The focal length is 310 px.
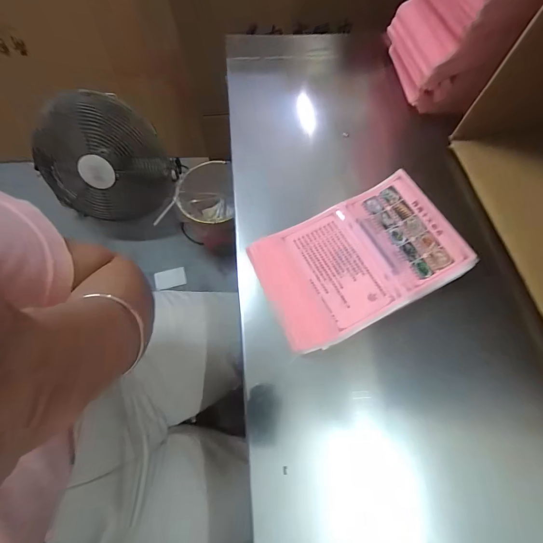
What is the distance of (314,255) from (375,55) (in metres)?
0.37

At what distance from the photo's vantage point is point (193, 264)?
42.01 inches

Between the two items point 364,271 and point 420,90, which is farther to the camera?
point 420,90

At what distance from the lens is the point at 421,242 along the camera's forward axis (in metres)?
0.32

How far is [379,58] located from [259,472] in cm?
69.9

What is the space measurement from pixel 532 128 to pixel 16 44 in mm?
1292

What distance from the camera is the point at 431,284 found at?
1.012 feet

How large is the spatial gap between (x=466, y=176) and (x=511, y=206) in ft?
0.21

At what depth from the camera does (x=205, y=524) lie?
388 mm

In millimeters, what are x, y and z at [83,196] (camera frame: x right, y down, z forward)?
(-560, -224, 922)

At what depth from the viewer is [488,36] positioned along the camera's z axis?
32.3cm

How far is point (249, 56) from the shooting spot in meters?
0.45

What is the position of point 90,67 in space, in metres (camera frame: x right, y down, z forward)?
(-0.592, -0.670, 1.014)

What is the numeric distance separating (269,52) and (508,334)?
1.690ft

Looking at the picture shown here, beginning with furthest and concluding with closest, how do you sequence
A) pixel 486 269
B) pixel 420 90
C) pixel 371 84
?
pixel 371 84 > pixel 486 269 > pixel 420 90

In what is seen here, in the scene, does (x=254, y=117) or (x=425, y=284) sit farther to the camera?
(x=254, y=117)

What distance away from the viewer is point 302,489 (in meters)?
0.48

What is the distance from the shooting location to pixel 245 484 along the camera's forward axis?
0.42 metres

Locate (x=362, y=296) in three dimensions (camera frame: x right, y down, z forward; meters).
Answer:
(0.090, 0.025, 0.305)

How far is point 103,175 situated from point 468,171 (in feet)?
2.95

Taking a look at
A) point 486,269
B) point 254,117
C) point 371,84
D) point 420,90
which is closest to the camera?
point 420,90

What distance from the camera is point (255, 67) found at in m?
0.47

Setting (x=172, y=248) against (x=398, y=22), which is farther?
(x=172, y=248)
